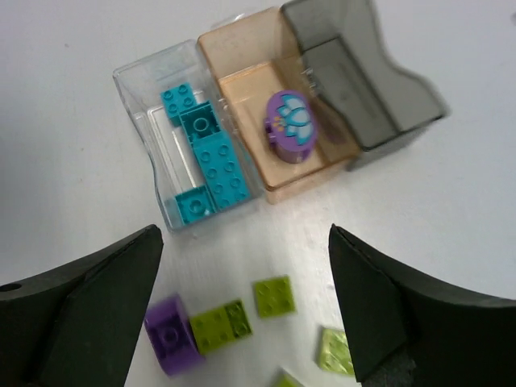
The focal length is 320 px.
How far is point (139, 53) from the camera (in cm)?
36.0
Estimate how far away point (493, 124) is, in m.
0.323
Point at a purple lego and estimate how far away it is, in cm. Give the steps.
Location: (167, 326)
Edges: (159, 303), (184, 369)
Apparent span = sqrt((184 - 159)**2 + (369 - 303)**2) = 71 px
Real span ~ 5.8 cm
Depth = focal length * real span / apparent span = 320 * 5.8 / 71 = 26.1 cm
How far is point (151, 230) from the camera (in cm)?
14.0
